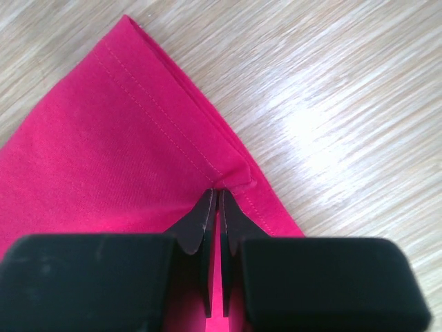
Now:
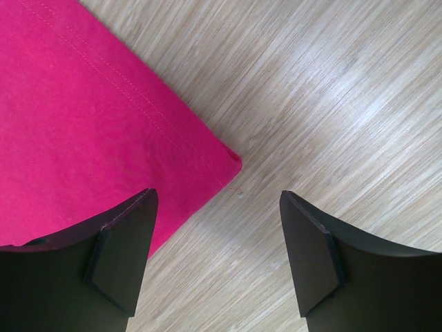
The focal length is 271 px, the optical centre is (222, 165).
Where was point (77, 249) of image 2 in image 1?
on the gripper
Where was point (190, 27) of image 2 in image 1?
[390, 216]
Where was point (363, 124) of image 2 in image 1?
out of view
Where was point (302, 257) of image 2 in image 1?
on the gripper
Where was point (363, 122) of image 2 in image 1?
out of view
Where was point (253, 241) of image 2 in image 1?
out of view
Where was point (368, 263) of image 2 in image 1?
on the gripper
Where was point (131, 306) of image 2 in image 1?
on the gripper
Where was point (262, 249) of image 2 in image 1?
out of view
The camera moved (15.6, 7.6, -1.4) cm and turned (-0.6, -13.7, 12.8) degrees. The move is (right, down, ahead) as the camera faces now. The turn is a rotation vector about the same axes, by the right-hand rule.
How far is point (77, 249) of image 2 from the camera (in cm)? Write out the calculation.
Same point in image 1: it moves with the camera, so can't triangulate
Estimated depth ~ 7.0 cm
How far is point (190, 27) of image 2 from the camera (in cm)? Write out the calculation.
Same point in image 1: (390, 216)
Lens distortion: small
Without the rotation = (390, 216) rotated by (0.6, 13.7, -12.8) degrees = (506, 169)
Parallax in x = 506 - 190 = 316 px
Pixels from centre = 506 - 222 = 284 px
Depth = (focal length * move right - pixels from centre * move ahead) / parallax = (271 * 15.6 - 284 * (-1.4)) / 316 = (4227.6 - (-397.6)) / 316 = 4625.2 / 316 = 14.6 cm
